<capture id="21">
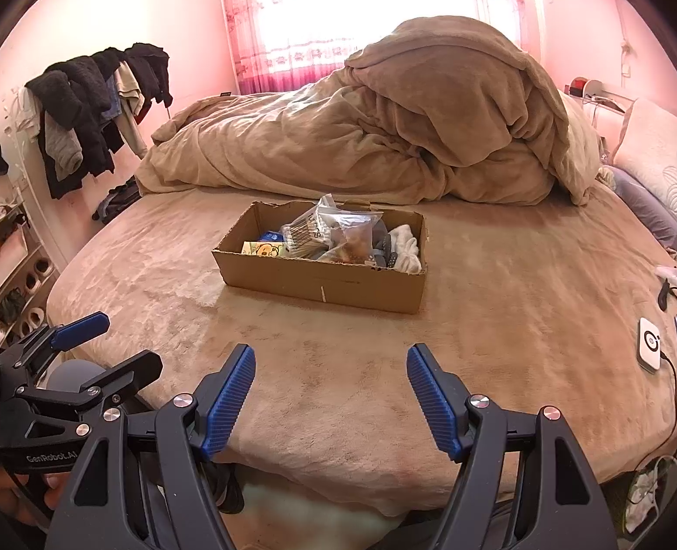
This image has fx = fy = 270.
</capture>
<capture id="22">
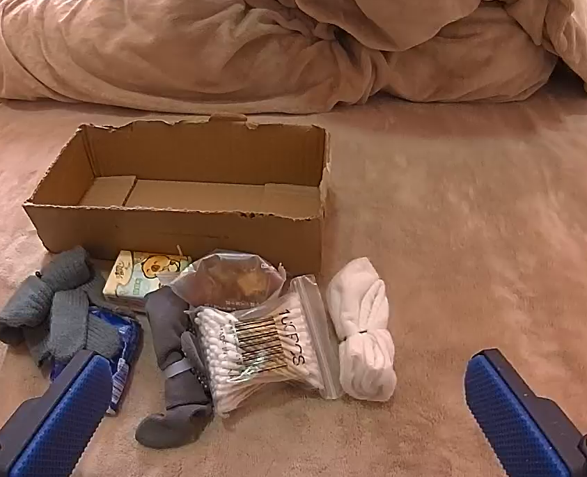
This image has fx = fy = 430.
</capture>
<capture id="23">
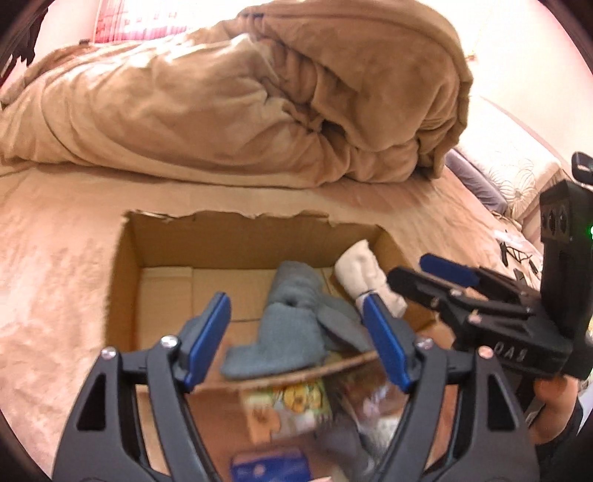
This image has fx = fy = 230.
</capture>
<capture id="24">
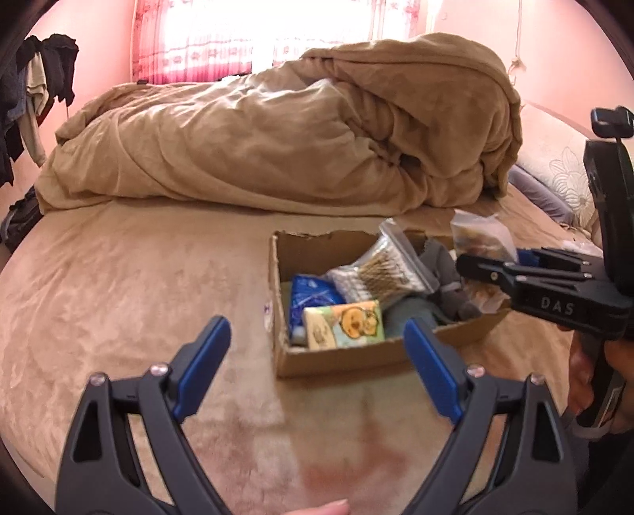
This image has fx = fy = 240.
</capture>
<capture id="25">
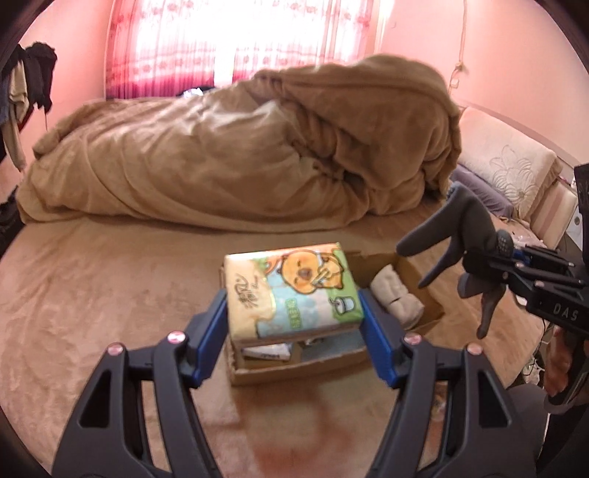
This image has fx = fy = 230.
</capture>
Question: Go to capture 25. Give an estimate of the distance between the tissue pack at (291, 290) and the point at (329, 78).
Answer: 355 millimetres

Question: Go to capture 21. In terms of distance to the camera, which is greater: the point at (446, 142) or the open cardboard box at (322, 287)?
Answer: the point at (446, 142)

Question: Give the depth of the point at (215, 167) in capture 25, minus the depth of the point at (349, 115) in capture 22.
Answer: -180 millimetres

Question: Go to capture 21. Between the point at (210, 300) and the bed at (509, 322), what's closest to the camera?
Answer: the bed at (509, 322)

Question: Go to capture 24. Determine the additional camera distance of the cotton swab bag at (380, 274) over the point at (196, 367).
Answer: 147 millimetres

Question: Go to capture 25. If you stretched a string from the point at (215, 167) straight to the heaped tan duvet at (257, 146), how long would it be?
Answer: 77 millimetres

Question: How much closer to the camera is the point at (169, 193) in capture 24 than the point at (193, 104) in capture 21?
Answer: 340 millimetres

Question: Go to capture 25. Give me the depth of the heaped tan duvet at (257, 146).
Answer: 341 millimetres

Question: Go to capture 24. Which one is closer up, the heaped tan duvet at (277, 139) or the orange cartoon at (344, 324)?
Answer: the orange cartoon

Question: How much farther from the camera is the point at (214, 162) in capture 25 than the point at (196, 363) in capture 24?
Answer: 271 millimetres

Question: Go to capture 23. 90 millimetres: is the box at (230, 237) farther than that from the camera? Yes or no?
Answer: yes

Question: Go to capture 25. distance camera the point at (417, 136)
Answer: 318 millimetres

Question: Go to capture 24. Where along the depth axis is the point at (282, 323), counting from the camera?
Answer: 159 millimetres

